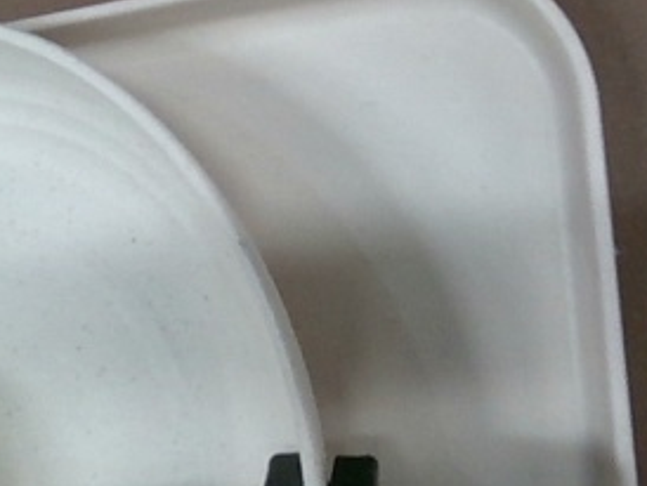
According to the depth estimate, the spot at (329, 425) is 7.3 inches from the camera.
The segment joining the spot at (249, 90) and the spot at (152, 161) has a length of 1.0 inches.
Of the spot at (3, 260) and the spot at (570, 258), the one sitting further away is the spot at (3, 260).
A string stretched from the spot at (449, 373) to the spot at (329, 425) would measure 1.1 inches.
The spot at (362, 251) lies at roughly 7.2 inches from the camera.
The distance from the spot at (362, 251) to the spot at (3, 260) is 3.1 inches.
